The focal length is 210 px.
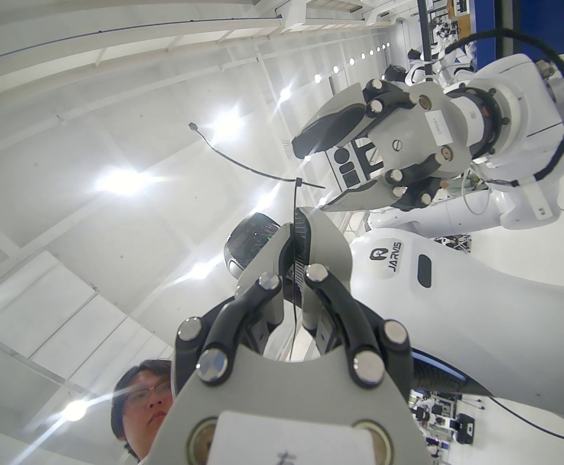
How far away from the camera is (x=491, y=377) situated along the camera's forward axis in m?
0.28

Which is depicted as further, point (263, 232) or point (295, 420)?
point (263, 232)

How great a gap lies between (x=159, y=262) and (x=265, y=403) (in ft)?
14.06

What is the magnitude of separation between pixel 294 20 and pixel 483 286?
574.9 cm

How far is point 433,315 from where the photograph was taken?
0.30 meters

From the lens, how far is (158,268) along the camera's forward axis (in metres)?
3.67

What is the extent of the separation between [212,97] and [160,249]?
9.945ft

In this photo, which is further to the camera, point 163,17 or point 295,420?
point 163,17

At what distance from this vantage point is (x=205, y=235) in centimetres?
401.3

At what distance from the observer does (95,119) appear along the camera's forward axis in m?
3.03

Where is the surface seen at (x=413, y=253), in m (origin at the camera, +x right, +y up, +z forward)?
(0.226, -0.054, 0.365)

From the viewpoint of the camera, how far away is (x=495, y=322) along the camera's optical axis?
28.8 centimetres

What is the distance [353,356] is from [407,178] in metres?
0.14

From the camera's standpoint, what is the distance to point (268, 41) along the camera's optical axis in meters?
4.55

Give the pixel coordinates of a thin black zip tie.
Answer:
[299, 182]

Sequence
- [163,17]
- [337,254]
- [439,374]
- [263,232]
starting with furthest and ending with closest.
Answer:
[163,17] > [263,232] > [439,374] > [337,254]

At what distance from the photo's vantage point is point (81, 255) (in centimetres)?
305.6

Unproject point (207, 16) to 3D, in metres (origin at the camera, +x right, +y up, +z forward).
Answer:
(-1.359, 3.675, 3.495)
